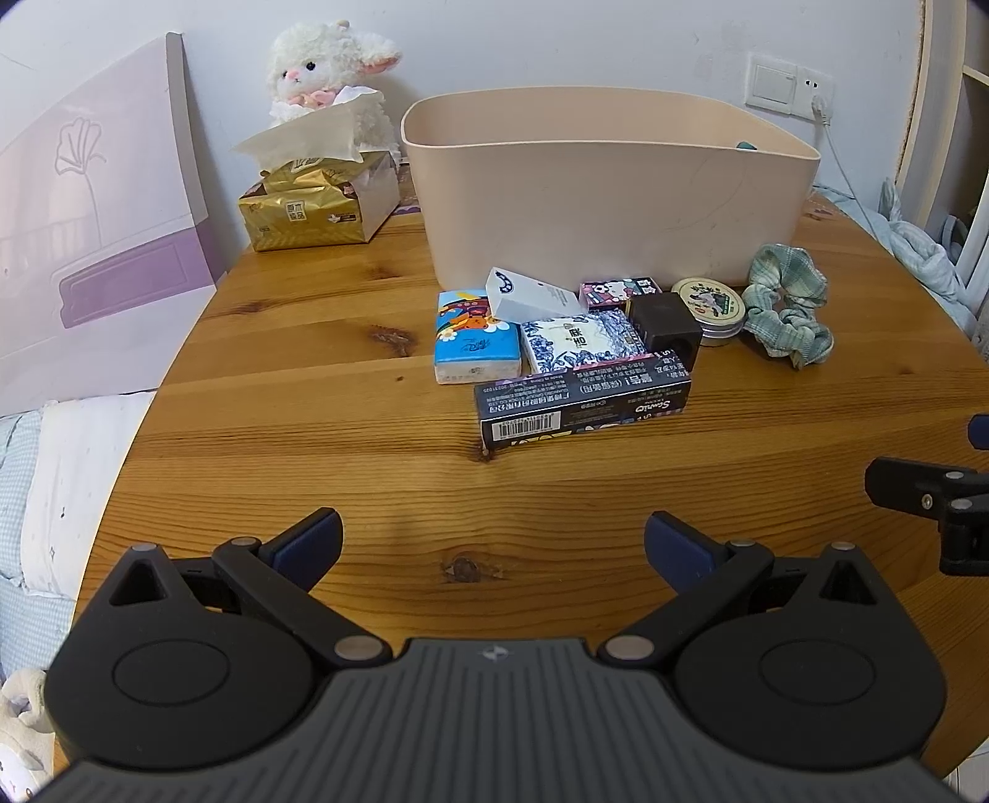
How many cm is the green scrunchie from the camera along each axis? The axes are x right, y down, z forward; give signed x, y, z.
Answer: (20.0, -6.5, 27.0)
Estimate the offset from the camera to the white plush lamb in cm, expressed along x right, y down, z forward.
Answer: (-18.0, -35.2, 37.9)
